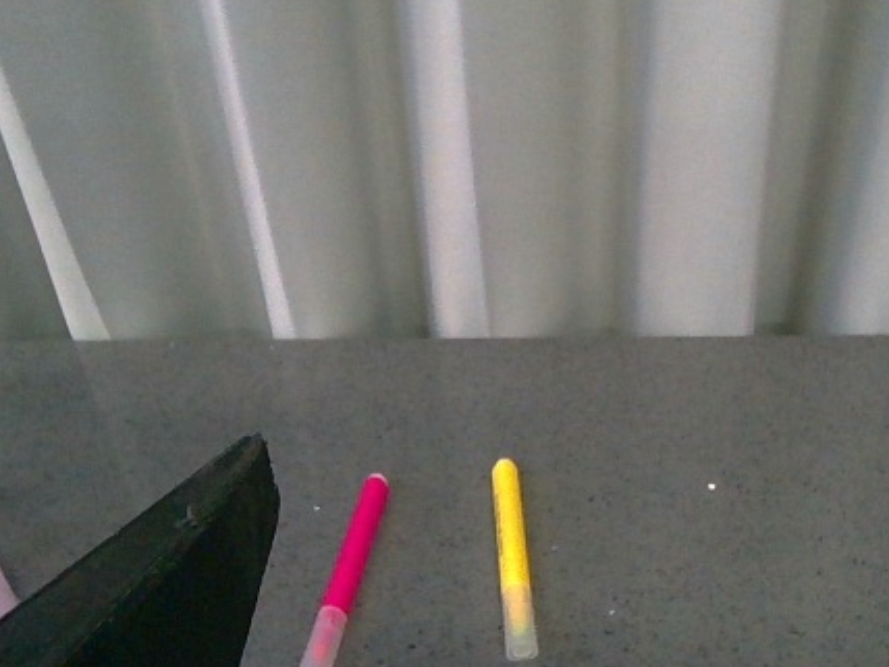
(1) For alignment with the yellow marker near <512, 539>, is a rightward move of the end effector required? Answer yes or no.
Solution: no
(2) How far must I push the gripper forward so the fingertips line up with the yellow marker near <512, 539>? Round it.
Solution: 0.25 meters
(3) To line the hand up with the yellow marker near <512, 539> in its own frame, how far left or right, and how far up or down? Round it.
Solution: left by 0.02 meters, down by 0.28 meters
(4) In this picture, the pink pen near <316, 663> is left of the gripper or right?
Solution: left
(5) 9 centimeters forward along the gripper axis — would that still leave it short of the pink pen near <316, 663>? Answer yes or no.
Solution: yes
